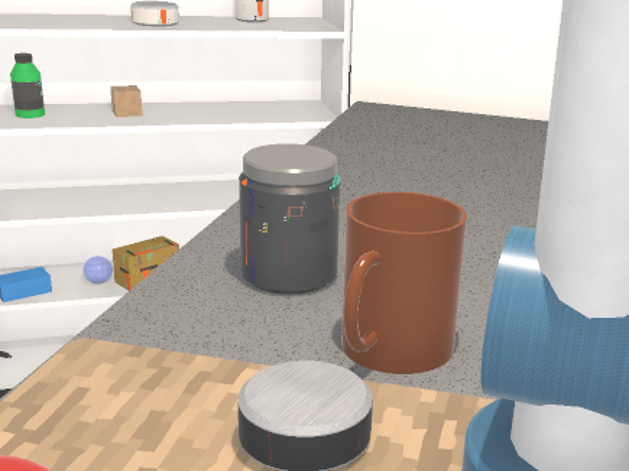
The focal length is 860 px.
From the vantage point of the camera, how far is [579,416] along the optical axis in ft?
1.444

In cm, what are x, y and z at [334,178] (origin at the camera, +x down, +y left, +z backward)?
(-4.9, -1.8, -74.5)

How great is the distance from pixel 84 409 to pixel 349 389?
0.180 metres

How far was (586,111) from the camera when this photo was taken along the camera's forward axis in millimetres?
374

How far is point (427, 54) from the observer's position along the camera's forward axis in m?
1.391

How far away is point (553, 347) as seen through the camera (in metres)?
0.422

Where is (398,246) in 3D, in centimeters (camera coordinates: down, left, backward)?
(0.8, -5.9, -59.4)

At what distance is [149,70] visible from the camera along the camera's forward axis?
176.2 centimetres

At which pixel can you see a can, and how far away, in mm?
[304,416], 514 mm

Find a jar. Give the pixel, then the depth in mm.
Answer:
(289, 218), 722 mm

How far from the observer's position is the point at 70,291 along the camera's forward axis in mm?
1752

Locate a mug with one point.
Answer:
[402,281]

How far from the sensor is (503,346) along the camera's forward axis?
1.415 feet

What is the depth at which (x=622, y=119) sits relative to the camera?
14.34 inches
